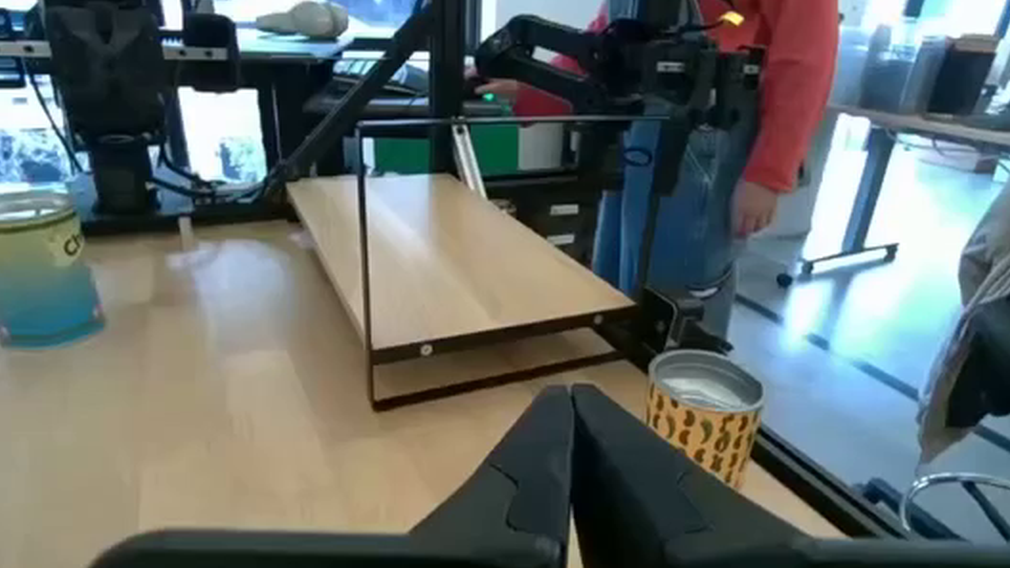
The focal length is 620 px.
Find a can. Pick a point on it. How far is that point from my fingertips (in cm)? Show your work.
Where the fingertips would meet: pixel (563, 410), depth ≈ 11.0 cm
Can: pixel (23, 238), depth ≈ 41.1 cm
Ahead = object depth - fingertip depth = 41.1 - 11.0 = 30.1 cm
Right of the fingertips ≈ -33.4 cm
Down from the fingertips ≈ -6.2 cm
Distance = √(ahead² + right² + down²) = √(30.1² + (-33.4)² + (-6.2)²) = 45.4 cm
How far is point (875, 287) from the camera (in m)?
2.914
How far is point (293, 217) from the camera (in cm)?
73.4
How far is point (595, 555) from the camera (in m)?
0.084
